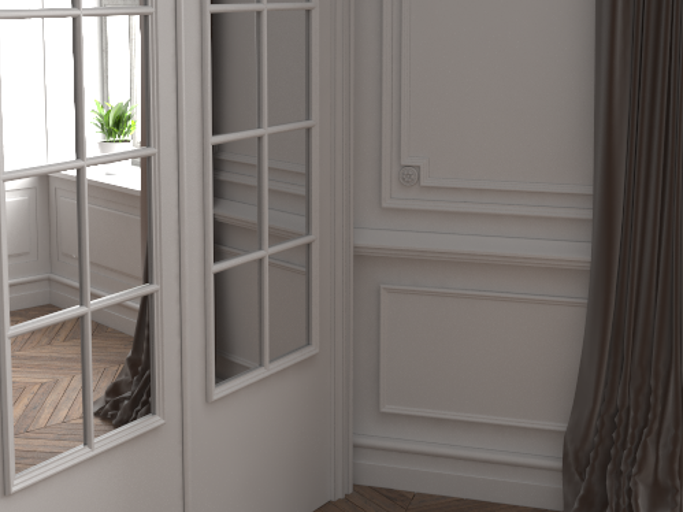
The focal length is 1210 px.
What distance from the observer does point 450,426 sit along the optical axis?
12.5ft

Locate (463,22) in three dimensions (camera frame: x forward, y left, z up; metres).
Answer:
(3.53, -0.36, 0.69)

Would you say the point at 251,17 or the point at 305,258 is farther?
the point at 305,258

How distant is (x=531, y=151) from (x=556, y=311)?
481mm

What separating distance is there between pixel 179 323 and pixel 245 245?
32 centimetres

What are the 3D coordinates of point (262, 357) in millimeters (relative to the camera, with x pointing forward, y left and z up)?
(3366, 220, -279)

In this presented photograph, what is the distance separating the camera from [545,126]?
3533 mm

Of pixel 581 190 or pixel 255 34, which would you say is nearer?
pixel 255 34

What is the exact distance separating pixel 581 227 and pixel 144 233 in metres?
1.36

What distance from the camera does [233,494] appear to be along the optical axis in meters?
3.33

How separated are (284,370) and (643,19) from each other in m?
1.40

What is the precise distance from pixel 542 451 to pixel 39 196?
1862 millimetres

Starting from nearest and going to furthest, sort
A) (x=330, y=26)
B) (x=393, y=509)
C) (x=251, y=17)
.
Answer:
(x=251, y=17) → (x=330, y=26) → (x=393, y=509)

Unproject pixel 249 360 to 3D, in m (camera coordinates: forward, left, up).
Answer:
(3.32, 0.25, -0.28)

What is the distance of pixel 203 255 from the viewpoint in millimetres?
3080

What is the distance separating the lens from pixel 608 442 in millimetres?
3542

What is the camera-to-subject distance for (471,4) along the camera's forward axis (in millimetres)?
3513

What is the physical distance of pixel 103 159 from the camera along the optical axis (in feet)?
8.86

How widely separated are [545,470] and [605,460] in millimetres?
236

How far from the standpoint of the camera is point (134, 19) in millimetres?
2748

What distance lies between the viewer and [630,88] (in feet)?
11.1

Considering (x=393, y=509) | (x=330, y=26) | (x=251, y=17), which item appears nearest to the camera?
(x=251, y=17)

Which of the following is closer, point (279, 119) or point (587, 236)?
point (279, 119)
